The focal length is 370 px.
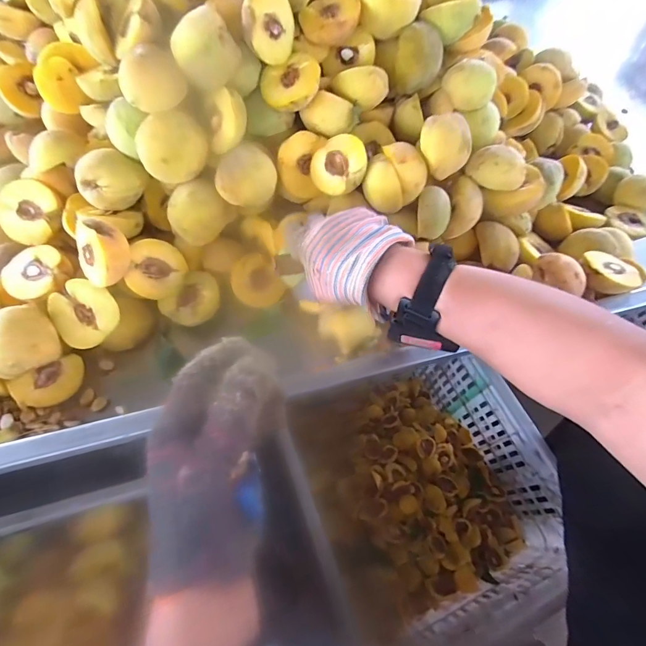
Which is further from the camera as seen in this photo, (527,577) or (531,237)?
(527,577)

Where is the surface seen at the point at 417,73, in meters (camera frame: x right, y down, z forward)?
(0.112, -0.295, 0.438)

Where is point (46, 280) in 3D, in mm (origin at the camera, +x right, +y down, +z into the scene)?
(-301, -47, 401)

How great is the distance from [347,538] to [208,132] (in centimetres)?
57.0

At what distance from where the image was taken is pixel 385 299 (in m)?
0.32

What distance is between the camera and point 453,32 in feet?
1.42

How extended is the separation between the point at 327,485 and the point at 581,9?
1896mm

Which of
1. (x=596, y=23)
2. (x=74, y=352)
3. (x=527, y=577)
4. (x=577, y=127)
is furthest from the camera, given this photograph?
(x=596, y=23)

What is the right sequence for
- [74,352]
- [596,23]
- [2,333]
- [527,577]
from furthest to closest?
[596,23], [527,577], [74,352], [2,333]

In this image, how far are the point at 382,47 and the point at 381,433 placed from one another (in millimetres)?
576

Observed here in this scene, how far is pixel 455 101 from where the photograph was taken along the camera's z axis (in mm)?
444

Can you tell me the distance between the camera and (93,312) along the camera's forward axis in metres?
0.40

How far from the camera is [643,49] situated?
1.21 metres

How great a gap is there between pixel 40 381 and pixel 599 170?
0.80 metres

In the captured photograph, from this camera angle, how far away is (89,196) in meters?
0.40

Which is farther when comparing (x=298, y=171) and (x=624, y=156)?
(x=624, y=156)

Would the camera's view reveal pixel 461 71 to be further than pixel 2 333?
Yes

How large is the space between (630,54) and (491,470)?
1.53m

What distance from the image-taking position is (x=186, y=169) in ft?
1.29

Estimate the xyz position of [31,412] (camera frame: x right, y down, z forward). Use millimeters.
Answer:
(-305, 94, 386)

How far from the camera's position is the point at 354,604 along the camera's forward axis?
1.668 feet

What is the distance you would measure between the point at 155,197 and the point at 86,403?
0.815 ft

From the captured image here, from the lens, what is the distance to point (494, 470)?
2.052ft
